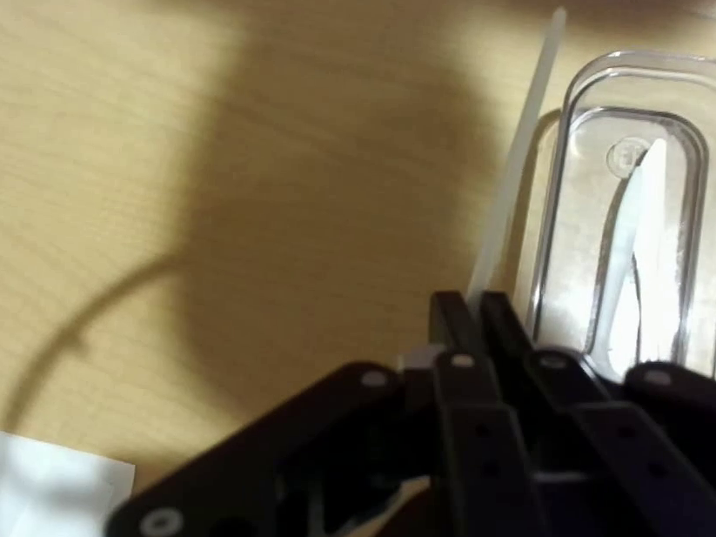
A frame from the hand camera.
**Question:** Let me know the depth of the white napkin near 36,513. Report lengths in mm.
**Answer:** 339 mm

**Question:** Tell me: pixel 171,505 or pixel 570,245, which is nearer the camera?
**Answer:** pixel 171,505

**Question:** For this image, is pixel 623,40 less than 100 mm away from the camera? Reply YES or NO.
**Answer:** NO

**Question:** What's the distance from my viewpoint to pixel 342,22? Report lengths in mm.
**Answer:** 367 mm

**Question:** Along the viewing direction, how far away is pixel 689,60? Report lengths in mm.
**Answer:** 331 mm

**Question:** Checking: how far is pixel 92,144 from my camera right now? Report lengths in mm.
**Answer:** 379 mm

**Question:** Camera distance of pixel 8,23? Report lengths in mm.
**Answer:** 404 mm

